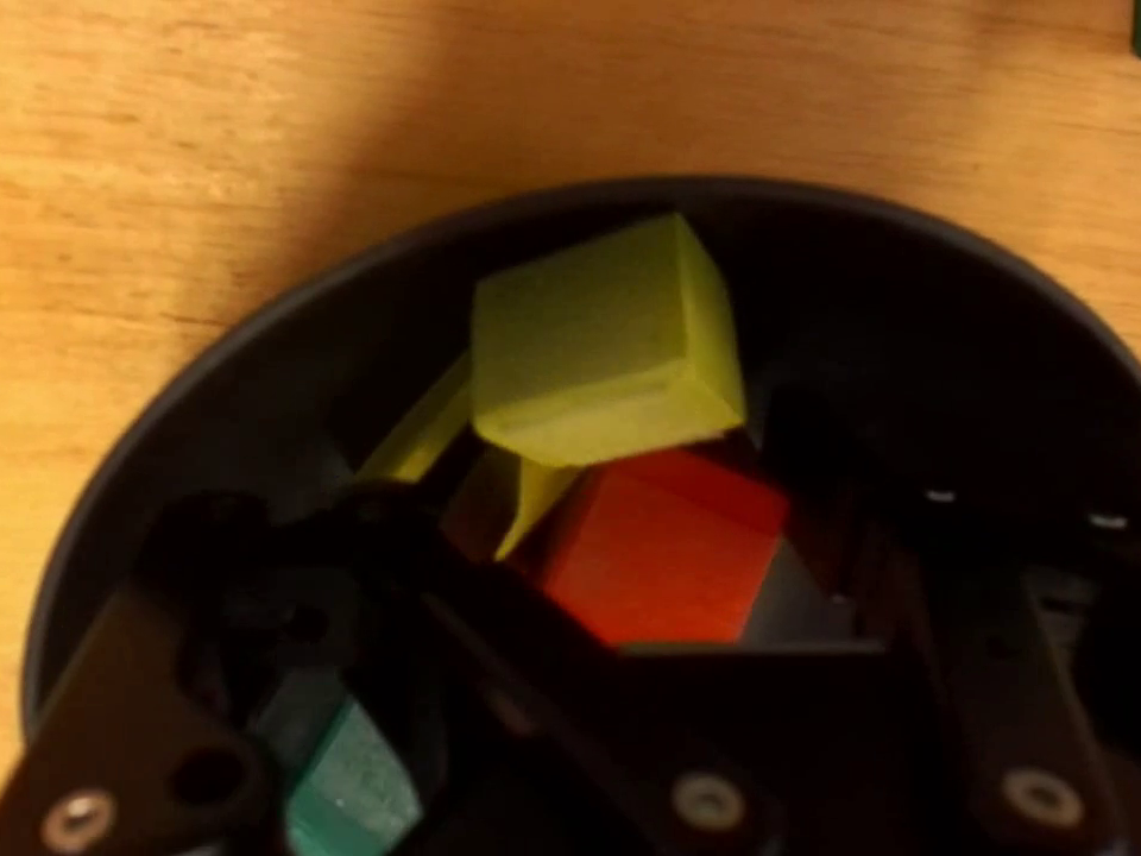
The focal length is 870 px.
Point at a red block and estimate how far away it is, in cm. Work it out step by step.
Position in the image: (670, 548)
Endpoints: (581, 477), (749, 615)
Span in the image = √((749 - 581)² + (615 - 477)²) = 217 px
Actual span ≈ 3.9 cm
Distance from the camera = focal length · actual span / span in the image = 870 · 3.9 / 217 = 15.6 cm
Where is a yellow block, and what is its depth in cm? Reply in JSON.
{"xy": [593, 334], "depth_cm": 12.2}
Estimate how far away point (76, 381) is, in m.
0.16
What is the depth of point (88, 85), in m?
0.14
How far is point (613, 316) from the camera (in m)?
0.12
